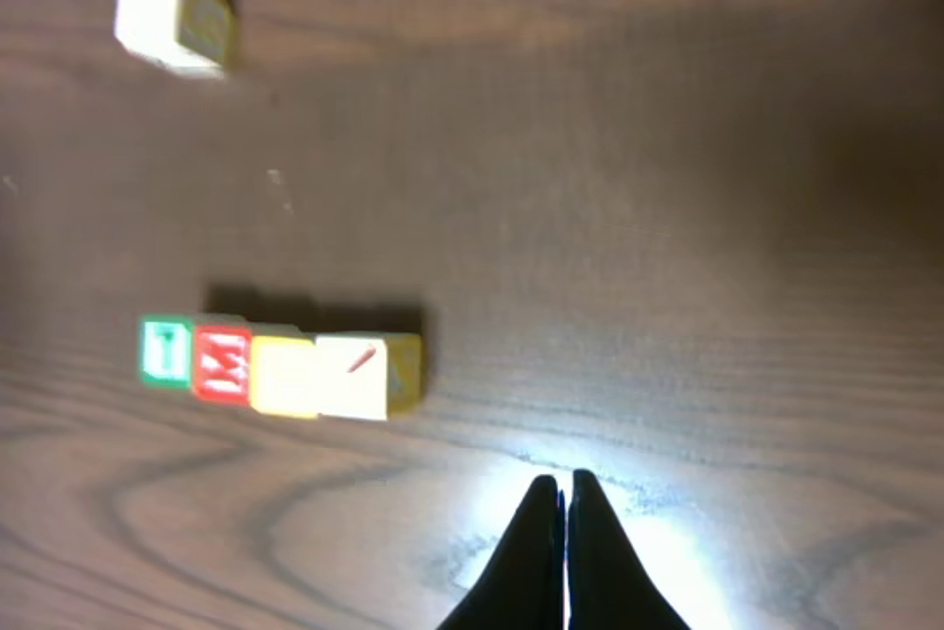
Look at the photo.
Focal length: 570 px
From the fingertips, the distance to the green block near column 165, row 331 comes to 0.221 m.
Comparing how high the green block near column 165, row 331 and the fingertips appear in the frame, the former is higher.
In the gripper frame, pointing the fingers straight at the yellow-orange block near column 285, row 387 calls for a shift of 0.107 m to the left and 0.049 m down.
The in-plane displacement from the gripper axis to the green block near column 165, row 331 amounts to 0.166 m to the left and 0.035 m down.
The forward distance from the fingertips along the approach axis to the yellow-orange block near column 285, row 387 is 0.119 m.
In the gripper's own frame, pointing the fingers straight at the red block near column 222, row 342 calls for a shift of 0.137 m to the left and 0.036 m down.
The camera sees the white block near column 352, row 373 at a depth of 0.218 m.
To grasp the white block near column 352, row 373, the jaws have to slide left.
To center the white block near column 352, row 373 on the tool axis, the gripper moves 0.078 m to the left and 0.040 m down.
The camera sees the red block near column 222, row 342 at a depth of 0.231 m.
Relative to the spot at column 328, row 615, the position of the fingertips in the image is higher.
